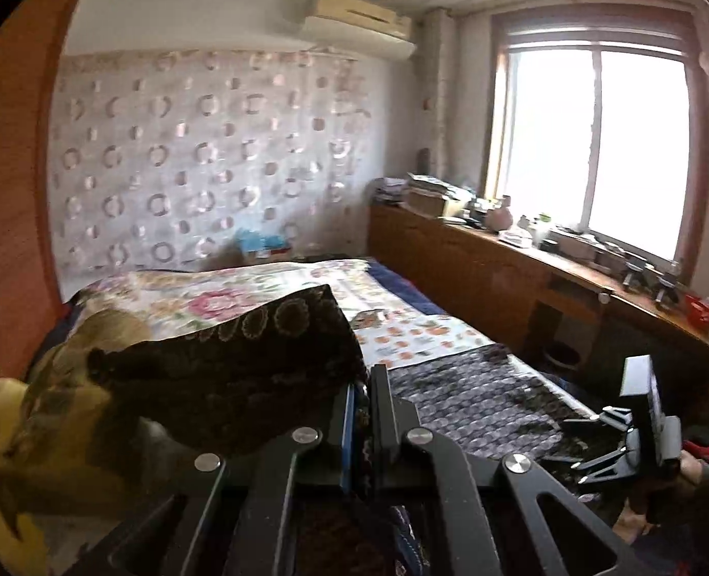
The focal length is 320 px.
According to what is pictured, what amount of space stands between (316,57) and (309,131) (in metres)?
0.556

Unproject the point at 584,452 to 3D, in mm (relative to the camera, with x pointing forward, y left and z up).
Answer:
(267, -274, -195)

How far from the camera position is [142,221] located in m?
1.629

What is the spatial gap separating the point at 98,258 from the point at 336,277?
61.63 inches

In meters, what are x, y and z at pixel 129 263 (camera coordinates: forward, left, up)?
(1.662, 1.443, 0.170)

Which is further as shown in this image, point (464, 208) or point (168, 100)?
point (464, 208)

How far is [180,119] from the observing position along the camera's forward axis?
151.0 centimetres

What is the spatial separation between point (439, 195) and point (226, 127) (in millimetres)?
1393

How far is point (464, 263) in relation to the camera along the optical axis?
173.7cm

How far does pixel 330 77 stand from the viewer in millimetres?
1835

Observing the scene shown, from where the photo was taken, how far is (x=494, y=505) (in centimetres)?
5.8

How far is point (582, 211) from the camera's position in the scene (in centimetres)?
145.8

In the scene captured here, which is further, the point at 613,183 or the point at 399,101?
the point at 399,101

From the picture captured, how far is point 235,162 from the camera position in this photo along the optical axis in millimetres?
1806

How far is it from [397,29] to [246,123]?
1.240m

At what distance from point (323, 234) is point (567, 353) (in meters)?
1.796

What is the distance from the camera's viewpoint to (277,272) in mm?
1434

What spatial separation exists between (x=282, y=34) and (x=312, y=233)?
1467 millimetres

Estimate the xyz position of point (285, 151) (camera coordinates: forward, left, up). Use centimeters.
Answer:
(193.2, 45.6, 90.3)

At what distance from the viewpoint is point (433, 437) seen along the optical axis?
0.073 metres

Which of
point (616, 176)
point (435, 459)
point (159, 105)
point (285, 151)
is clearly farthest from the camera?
point (285, 151)

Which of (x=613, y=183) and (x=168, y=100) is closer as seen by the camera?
(x=613, y=183)

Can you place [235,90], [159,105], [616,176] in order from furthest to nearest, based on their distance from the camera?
1. [235,90]
2. [159,105]
3. [616,176]
